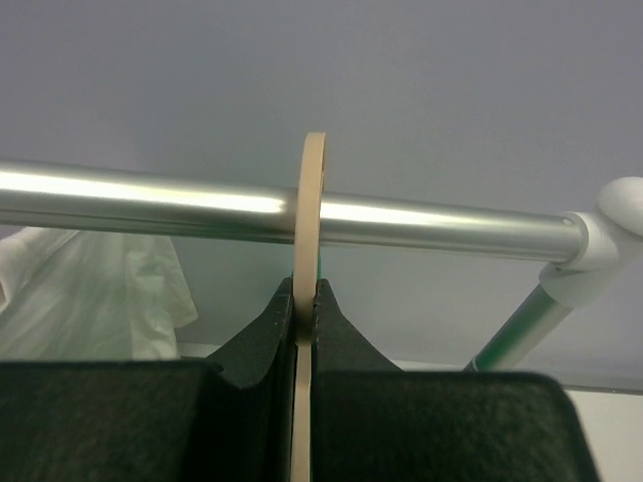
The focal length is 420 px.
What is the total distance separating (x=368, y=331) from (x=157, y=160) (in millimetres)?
346

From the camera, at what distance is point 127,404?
0.034m

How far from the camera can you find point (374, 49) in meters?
0.306

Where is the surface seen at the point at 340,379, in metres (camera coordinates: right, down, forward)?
(0.002, 0.012, 0.035)

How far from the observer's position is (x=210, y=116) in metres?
0.336

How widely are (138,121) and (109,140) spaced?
0.034 meters

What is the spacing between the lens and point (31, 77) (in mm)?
308

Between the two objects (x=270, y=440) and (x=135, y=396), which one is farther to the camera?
(x=270, y=440)

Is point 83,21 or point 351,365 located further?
point 83,21

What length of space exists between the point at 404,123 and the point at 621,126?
0.642ft

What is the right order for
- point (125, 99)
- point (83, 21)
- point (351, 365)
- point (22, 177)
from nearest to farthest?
point (351, 365), point (22, 177), point (83, 21), point (125, 99)

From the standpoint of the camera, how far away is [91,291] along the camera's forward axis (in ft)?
0.999

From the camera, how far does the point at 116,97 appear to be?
0.321 m

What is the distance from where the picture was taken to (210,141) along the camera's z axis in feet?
1.154

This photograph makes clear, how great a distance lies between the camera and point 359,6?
284mm

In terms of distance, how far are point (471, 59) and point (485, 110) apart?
0.158 feet

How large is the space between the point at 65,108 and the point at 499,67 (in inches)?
13.42

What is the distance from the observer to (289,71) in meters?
0.314

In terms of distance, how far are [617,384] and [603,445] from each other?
0.143 meters

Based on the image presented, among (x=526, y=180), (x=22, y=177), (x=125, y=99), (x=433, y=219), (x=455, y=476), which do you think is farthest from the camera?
(x=526, y=180)

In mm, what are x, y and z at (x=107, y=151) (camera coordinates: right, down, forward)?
(-182, -76, 354)

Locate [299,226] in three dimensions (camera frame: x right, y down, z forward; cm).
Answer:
(-0.7, -0.4, 12.2)

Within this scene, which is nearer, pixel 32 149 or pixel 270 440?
pixel 270 440
